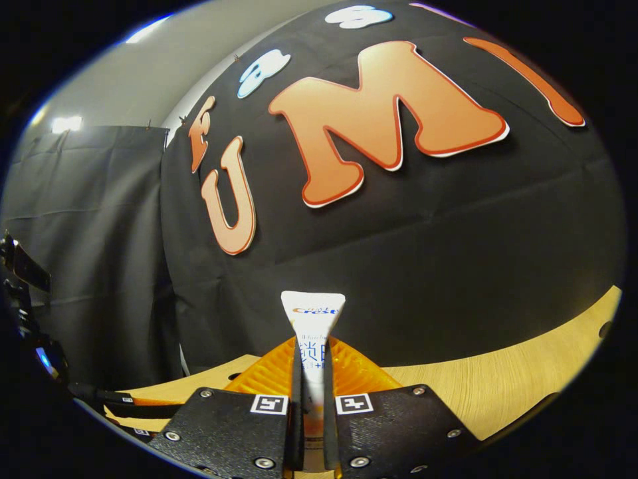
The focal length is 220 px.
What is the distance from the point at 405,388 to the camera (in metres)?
0.062

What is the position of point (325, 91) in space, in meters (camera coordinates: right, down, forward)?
(0.016, -0.292, 0.284)

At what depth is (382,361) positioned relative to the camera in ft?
1.051

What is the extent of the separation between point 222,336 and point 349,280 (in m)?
0.557

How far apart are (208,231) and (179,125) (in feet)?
3.141

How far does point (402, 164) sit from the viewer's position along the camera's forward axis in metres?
0.248

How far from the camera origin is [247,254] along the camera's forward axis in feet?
1.607

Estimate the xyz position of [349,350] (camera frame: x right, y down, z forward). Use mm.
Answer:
(20, 77, 113)

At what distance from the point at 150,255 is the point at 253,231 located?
0.543m

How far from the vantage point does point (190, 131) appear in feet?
2.343

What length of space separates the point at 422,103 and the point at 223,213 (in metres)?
0.536

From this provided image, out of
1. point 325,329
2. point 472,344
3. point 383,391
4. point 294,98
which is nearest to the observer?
point 383,391

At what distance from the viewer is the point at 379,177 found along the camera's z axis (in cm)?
27.1

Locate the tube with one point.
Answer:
[312, 319]

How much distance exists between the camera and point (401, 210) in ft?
0.868

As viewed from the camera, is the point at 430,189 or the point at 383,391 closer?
the point at 383,391

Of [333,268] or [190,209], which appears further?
[190,209]

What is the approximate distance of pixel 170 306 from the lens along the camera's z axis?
24.97 inches
